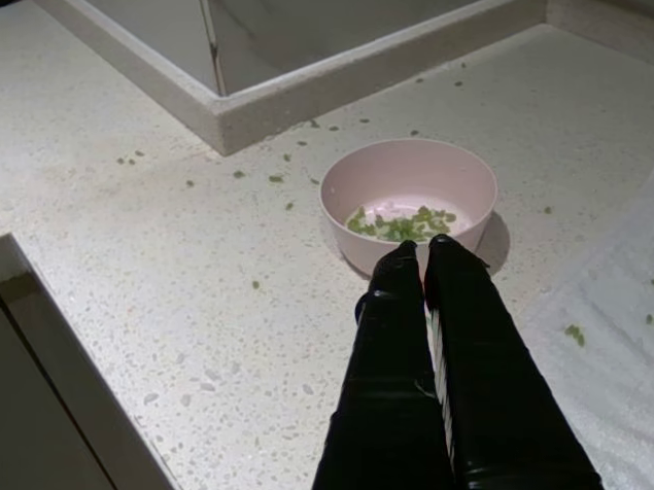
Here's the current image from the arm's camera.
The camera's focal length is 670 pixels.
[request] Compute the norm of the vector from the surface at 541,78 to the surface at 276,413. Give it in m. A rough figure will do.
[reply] They're about 0.44 metres apart.
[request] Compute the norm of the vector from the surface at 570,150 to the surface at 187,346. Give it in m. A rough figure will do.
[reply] They're about 0.35 metres apart.
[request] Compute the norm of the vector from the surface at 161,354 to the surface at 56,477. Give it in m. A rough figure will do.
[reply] They're about 0.37 metres apart.
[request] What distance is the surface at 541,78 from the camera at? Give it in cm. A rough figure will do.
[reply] It's roughly 65 centimetres from the lens.
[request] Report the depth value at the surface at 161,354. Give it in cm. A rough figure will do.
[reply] 41 centimetres or so.
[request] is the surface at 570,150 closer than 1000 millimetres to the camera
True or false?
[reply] true
